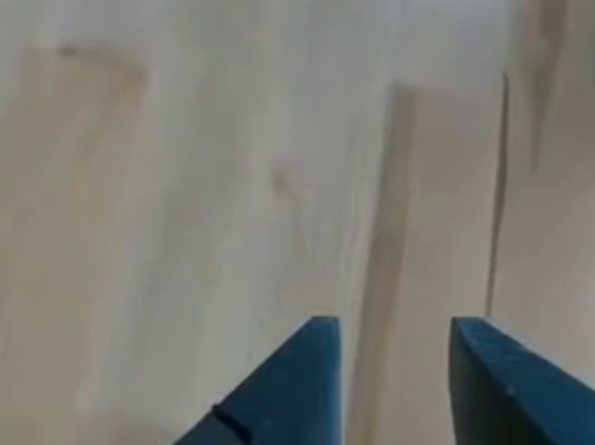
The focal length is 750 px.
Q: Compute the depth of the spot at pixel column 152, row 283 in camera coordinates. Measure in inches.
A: Roughly 10.0in.
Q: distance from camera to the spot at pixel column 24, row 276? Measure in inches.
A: Roughly 9.9in.
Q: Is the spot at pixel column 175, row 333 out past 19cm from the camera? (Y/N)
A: Y.
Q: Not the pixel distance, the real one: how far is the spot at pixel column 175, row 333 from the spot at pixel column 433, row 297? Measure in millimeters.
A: Roughly 88mm.
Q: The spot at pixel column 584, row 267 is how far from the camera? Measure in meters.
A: Roughly 0.266m.
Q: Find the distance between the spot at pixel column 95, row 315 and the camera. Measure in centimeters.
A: Roughly 24.9cm.
